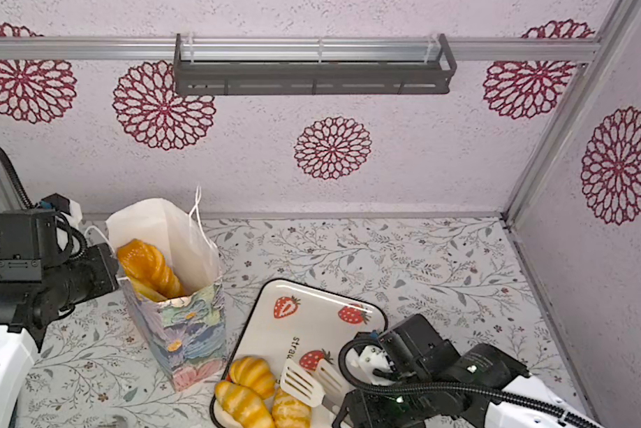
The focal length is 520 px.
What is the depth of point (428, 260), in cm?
116.5
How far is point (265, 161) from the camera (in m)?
1.18
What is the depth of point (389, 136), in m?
1.13
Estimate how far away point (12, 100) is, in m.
1.04
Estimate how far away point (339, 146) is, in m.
1.15
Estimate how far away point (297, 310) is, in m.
1.07
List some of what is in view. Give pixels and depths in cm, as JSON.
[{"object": "croissant", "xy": [246, 408], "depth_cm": 88.8}]
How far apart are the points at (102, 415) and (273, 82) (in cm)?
65.6
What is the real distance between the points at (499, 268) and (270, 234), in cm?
51.1
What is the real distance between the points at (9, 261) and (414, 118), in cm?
86.1
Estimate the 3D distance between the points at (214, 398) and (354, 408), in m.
0.30
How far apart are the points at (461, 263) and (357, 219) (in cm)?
25.4
